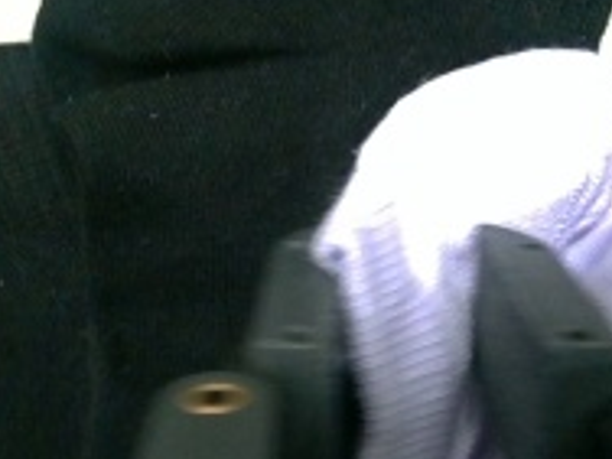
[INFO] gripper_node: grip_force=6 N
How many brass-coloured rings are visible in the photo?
There is one brass-coloured ring.

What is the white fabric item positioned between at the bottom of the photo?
The dark gripper fingers

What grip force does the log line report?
The log reports a grip force of 6 N.

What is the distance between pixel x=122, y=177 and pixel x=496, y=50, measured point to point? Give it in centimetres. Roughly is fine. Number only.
6

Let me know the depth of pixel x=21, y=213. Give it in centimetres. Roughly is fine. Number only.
12

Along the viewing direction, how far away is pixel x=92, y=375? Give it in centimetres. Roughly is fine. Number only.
10

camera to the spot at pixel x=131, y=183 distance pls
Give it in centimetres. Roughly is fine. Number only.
10

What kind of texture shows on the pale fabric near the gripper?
Ribbed knit

